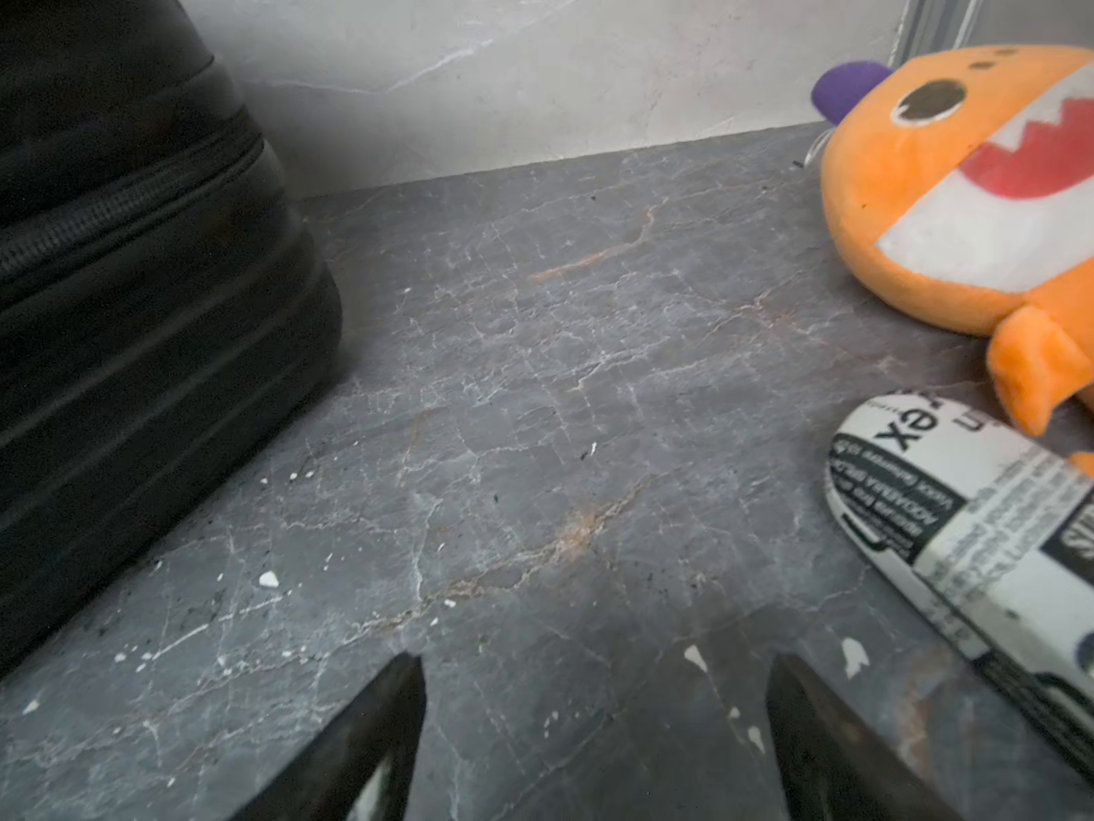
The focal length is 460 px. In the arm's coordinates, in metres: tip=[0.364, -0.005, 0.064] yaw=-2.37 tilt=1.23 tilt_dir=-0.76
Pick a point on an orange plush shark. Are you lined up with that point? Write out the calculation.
Orange plush shark: at (1035, 213)
Going straight down, the gripper lands at: (627, 733)
Offset right in the picture ~ 0.148 m
Offset up in the picture ~ 0.127 m
Picture right, in the arm's axes = (cos(yaw), sin(yaw)) = (cos(-2.37), sin(-2.37)) = (-0.717, -0.697)
Picture up, in the arm's axes = (-sin(yaw), cos(yaw)) = (0.697, -0.717)
Move = offset right * picture right + offset up * picture up = 0.148 * (-0.717, -0.697) + 0.127 * (0.697, -0.717) = (-0.018, -0.194) m
New position = tip + move = (0.364, -0.005) + (-0.018, -0.194) = (0.346, -0.199) m
Length of the move = sqrt((-0.018)**2 + (-0.194)**2) = 0.195 m
Lined up (within 0.02 m)? 0.195 >= 0.02, so no
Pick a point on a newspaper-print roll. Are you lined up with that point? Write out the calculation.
Newspaper-print roll: at (1035, 568)
Going straight down, the gripper lands at: (627, 733)
Offset right in the picture ~ 0.106 m
Offset up in the picture ~ 0.024 m
Picture right, in the arm's axes = (cos(yaw), sin(yaw)) = (cos(-2.37), sin(-2.37)) = (-0.717, -0.697)
Picture up, in the arm's axes = (-sin(yaw), cos(yaw)) = (0.697, -0.717)
Move = offset right * picture right + offset up * picture up = 0.106 * (-0.717, -0.697) + 0.024 * (0.697, -0.717) = (-0.059, -0.091) m
New position = tip + move = (0.364, -0.005) + (-0.059, -0.091) = (0.305, -0.096) m
Length of the move = sqrt((-0.059)**2 + (-0.091)**2) = 0.108 m
Lined up (within 0.02 m)? 0.108 >= 0.02, so no
